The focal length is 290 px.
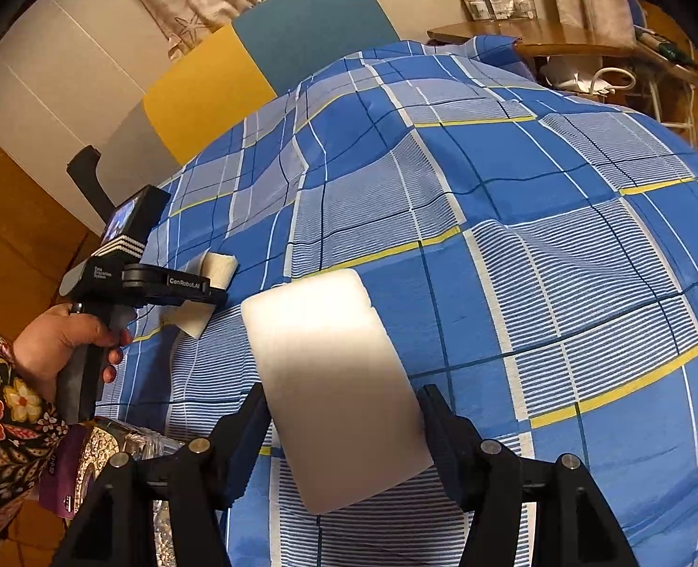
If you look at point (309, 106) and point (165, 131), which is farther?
point (165, 131)

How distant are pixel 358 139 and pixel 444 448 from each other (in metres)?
0.37

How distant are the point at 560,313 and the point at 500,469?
0.476 ft

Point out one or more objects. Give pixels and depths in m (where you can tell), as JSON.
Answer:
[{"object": "wooden table", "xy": [549, 33]}, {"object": "white foam block", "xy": [332, 383], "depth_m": 0.108}, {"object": "roll", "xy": [219, 267], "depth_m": 0.321}, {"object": "headboard", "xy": [251, 66]}]

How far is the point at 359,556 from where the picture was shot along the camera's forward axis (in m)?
0.12

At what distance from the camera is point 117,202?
0.82 metres

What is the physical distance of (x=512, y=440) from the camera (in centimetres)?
13.1

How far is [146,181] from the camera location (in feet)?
2.58

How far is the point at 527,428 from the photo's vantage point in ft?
0.43

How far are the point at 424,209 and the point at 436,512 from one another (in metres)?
0.24

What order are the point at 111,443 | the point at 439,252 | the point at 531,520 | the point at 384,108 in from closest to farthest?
the point at 531,520
the point at 111,443
the point at 439,252
the point at 384,108

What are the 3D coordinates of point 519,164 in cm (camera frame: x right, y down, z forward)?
(16.8, -12.3, 23.4)

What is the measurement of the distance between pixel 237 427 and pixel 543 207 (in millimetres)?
263

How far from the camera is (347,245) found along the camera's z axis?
0.28 meters

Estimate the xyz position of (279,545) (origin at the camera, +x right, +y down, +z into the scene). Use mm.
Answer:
(-49, 183, 137)

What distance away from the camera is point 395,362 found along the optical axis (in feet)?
0.38

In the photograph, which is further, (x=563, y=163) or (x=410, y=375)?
(x=563, y=163)

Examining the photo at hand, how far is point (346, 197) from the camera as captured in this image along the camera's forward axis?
32.1cm
